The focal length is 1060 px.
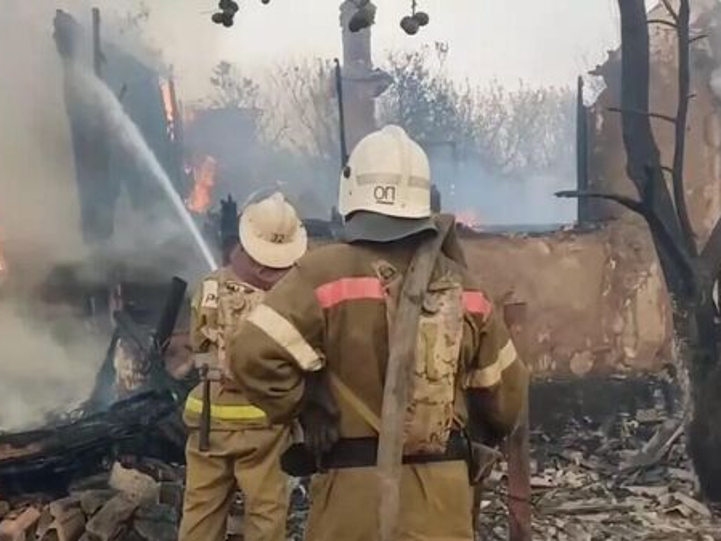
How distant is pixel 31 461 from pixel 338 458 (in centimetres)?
316

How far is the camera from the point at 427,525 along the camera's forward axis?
308 centimetres

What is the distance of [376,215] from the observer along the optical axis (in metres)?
3.08

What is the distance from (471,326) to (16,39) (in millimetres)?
4173

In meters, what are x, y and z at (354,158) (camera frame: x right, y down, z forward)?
(-0.02, -0.34, 3.18)

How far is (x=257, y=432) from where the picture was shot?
4.70 meters

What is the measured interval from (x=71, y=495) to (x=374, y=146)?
3378 millimetres

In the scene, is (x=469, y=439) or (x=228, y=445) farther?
(x=228, y=445)

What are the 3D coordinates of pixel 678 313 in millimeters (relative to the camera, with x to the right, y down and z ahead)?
(1678, 229, 5586)

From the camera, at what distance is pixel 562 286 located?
5713 millimetres

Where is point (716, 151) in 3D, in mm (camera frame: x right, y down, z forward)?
(1868, -623, 5547)

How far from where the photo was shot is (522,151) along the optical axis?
5607mm

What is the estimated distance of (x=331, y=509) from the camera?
313 centimetres

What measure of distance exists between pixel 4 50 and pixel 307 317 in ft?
13.5

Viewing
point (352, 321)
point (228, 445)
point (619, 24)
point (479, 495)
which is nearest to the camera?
point (352, 321)

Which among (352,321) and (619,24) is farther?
(619,24)

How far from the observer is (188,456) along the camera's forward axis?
4819 mm

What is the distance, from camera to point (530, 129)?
562 cm

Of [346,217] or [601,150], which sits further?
[601,150]

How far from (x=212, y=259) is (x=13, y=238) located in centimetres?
126

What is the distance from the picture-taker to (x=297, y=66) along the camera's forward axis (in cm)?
571

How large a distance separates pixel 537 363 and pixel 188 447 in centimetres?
196

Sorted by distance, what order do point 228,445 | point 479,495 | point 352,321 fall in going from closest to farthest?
point 352,321, point 479,495, point 228,445
